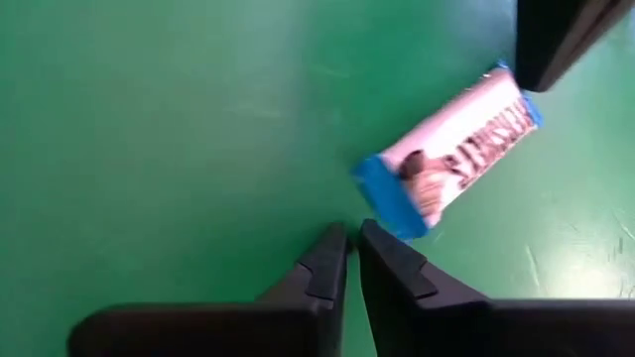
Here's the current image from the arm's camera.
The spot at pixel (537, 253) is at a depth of 5.2 inches.
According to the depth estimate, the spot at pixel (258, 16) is 4.6 inches from the camera.
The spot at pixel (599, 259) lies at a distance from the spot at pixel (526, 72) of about 3.4 inches.
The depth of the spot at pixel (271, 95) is 4.5 inches.
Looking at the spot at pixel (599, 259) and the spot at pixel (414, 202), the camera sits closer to the spot at pixel (414, 202).
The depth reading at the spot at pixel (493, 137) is 4.8 inches.
